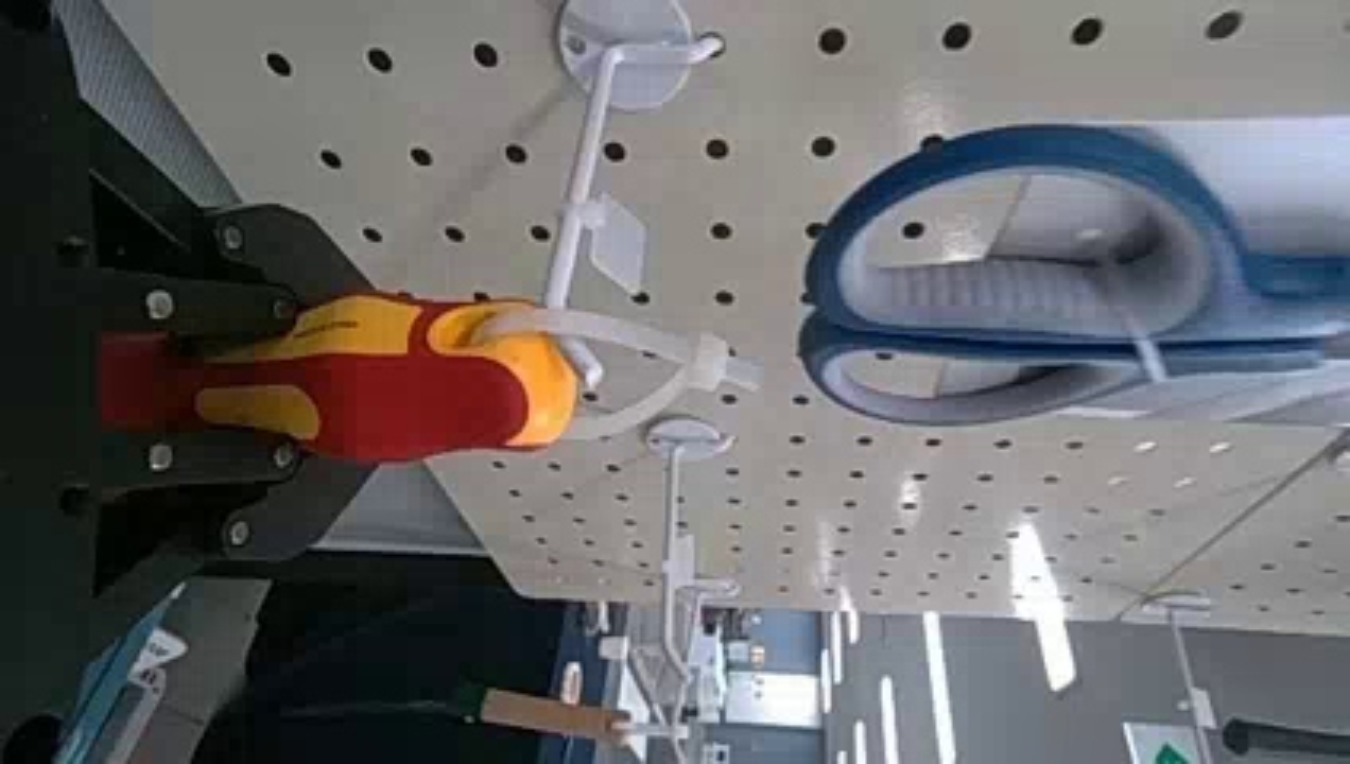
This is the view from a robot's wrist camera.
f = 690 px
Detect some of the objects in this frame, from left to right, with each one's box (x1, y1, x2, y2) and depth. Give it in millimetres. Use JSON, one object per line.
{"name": "white metal pegboard hook", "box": [544, 0, 723, 388], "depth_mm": 168}
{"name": "white metal pegboard hook", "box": [643, 417, 739, 761], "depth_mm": 305}
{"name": "blue scissors", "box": [799, 124, 1350, 427], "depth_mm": 103}
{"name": "white zip tie", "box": [1098, 255, 1169, 382], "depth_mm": 108}

